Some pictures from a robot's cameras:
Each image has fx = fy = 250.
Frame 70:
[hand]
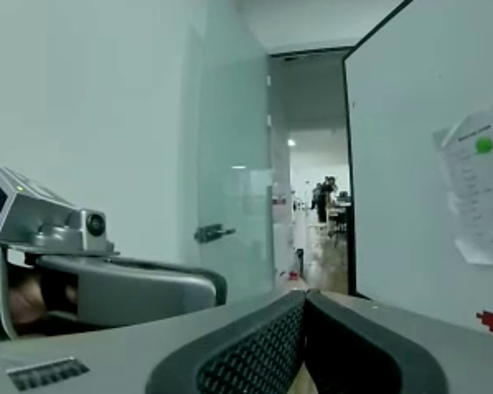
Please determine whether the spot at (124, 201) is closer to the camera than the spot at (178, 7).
yes

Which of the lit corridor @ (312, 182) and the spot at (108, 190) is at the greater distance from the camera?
the lit corridor @ (312, 182)

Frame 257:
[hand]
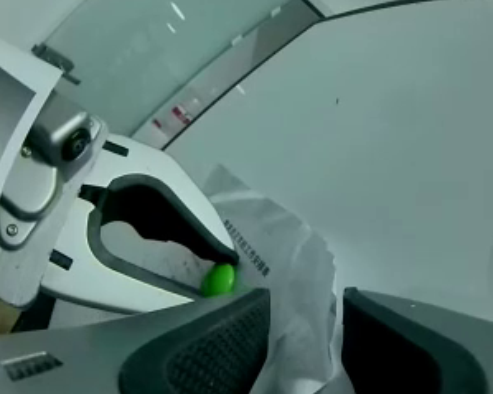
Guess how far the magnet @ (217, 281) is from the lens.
about 0.16 metres

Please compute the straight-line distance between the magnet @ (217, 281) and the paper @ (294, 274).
about 0.05 metres

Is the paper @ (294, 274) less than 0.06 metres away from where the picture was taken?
no

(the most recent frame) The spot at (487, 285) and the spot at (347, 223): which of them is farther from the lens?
the spot at (347, 223)

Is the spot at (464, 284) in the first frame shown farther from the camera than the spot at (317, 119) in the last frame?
yes

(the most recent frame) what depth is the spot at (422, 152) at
about 0.12 metres

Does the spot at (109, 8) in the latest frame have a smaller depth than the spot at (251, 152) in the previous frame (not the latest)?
yes

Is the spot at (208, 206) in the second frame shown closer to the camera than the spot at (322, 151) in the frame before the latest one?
yes

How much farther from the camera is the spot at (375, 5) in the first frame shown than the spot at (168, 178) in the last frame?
1.39 metres

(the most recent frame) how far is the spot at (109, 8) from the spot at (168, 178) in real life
about 1.03 metres

